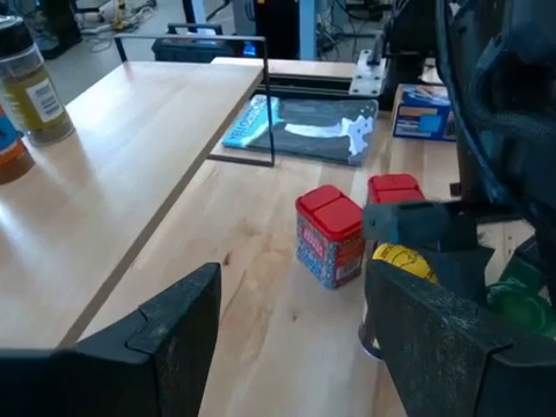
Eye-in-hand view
Compare the depth of the point at [210, 308] and the point at [412, 33]; which is closer to the camera?
point at [210, 308]
Compare the depth of the point at [404, 39] and the point at [44, 143]; which is closer to the camera?
point at [44, 143]
Compare the depth of the point at [385, 370] and the point at [134, 117]; which is closer to the camera?
point at [385, 370]
how far away is the point at [48, 119] from the camera in this shot
Measure in inches.
13.4
